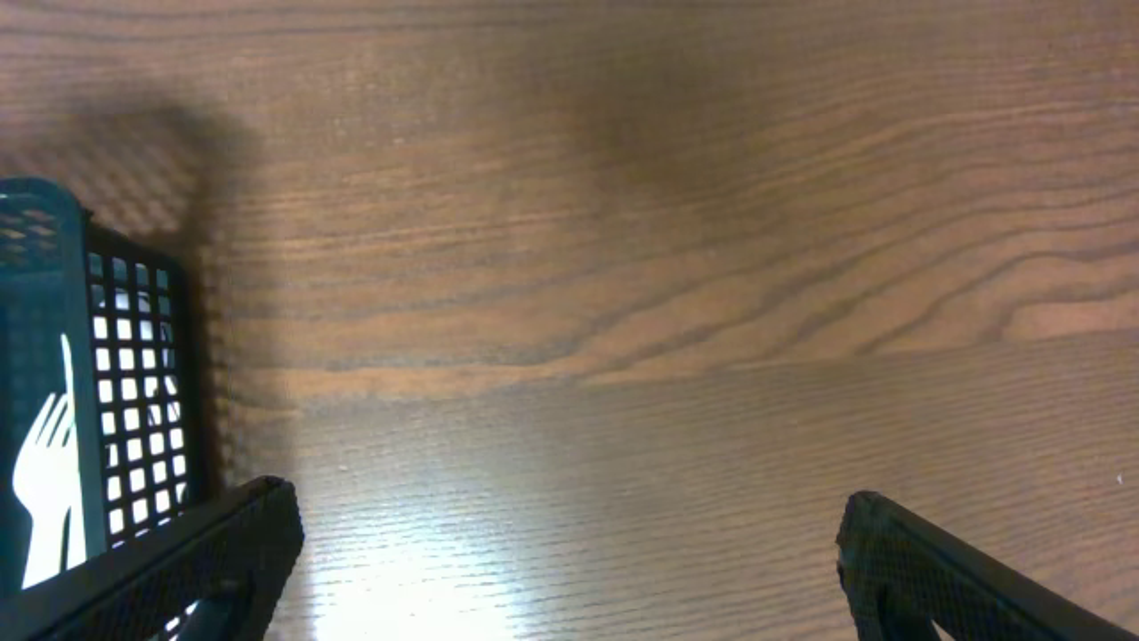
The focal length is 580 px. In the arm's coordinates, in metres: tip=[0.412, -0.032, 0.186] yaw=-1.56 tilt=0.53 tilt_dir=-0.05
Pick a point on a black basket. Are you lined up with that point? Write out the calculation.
Black basket: at (93, 291)
Spot straight below the gripper: (552, 426)
Offset right in the picture ≈ -0.179 m
Offset up in the picture ≈ 0.056 m
Picture right, in the arm's axes = (cos(yaw), sin(yaw)) = (cos(-1.56), sin(-1.56)) = (0.011, -1.000)
Picture up, in the arm's axes = (-sin(yaw), cos(yaw)) = (1.000, 0.011)
Move = offset right * picture right + offset up * picture up = -0.179 * (0.011, -1.000) + 0.056 * (1.000, 0.011) = (0.054, 0.180) m
Goal = tip + move = (0.412, -0.032) + (0.054, 0.180) = (0.466, 0.148) m
Length of the move = sqrt(0.054^2 + 0.180^2) = 0.188 m
Lined up (within 0.02 m)? 0.188 >= 0.02, so no
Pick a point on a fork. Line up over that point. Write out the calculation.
Fork: at (45, 460)
Spot straight below the gripper: (552, 426)
Offset right in the picture ≈ -0.238 m
Offset up in the picture ≈ -0.016 m
Picture right, in the arm's axes = (cos(yaw), sin(yaw)) = (cos(-1.56), sin(-1.56)) = (0.011, -1.000)
Picture up, in the arm's axes = (-sin(yaw), cos(yaw)) = (1.000, 0.011)
Move = offset right * picture right + offset up * picture up = -0.238 * (0.011, -1.000) + (-0.016) * (1.000, 0.011) = (-0.019, 0.238) m
Goal = tip + move = (0.412, -0.032) + (-0.019, 0.238) = (0.393, 0.206) m
Length of the move = sqrt((-0.019)^2 + 0.238^2) = 0.239 m
Lined up already (within 0.02 m)? 0.239 >= 0.02, so no
